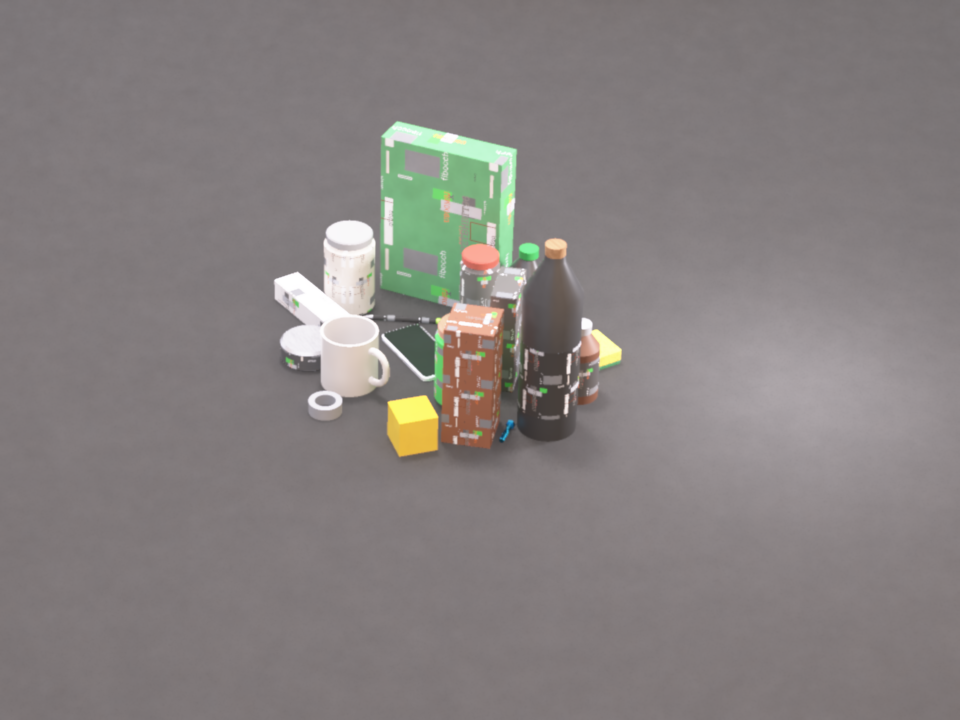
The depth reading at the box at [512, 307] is 3.5 m.
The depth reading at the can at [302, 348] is 3.6 m.
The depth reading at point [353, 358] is 3.6 m.
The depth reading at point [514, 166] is 3.7 m.
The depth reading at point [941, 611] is 3.2 m.
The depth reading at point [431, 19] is 4.7 m.
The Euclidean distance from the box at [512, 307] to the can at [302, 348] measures 0.3 m.
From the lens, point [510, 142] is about 4.3 m away.
